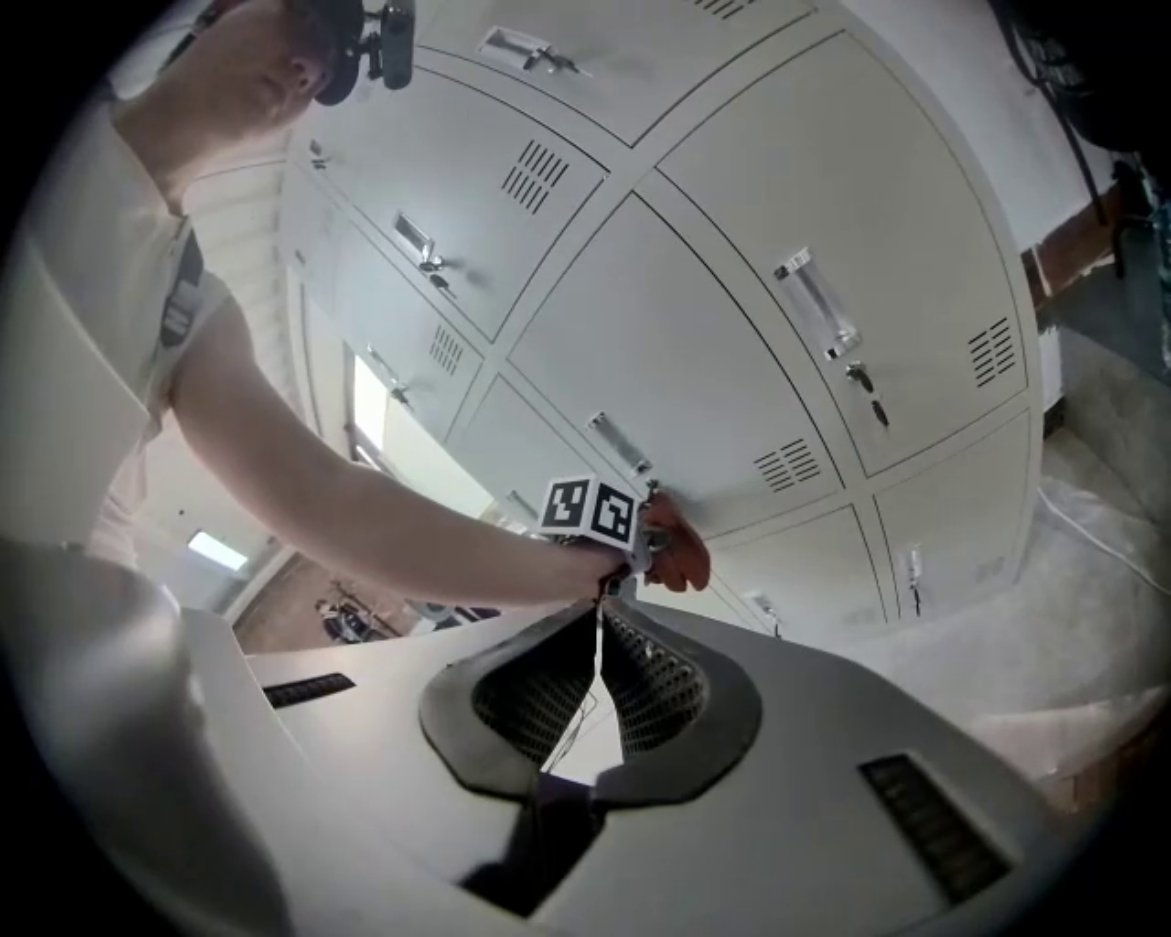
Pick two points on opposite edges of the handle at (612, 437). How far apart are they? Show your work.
True size ≈ 10.6 cm
Opposite edges: (594, 418), (645, 473)
Size in pixels = √((645 - 594)² + (473 - 418)²) = 75 px
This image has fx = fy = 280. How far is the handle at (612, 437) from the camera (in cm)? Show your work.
Depth = focal length × true size / size in pixels = 280 × 10.6 / 75 = 39.6 cm
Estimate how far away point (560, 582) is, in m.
0.243
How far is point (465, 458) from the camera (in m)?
0.550
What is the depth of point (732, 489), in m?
0.348
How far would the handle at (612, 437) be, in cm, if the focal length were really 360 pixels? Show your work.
Depth = focal length × true size / size in pixels = 360 × 10.6 / 75 = 50.9 cm
